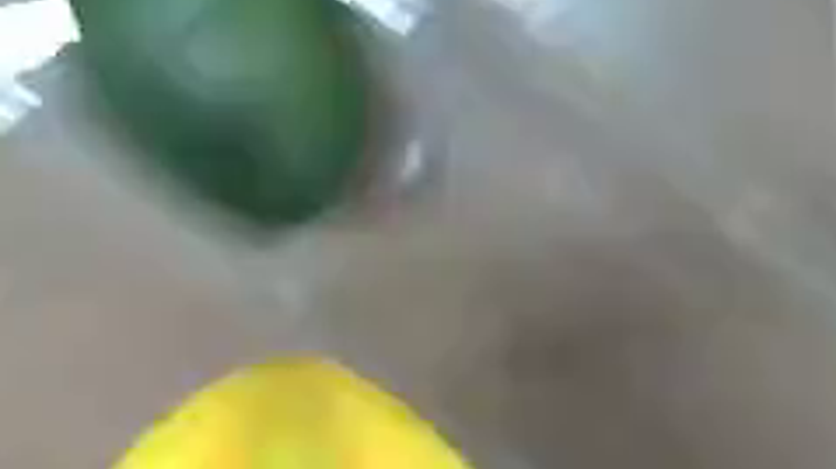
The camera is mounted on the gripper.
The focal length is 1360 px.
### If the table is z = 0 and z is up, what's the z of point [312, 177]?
approx. 3.0 inches

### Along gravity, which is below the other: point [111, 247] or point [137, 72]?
point [111, 247]

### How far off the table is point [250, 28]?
approx. 3.3 inches

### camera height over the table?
approx. 13.3 inches

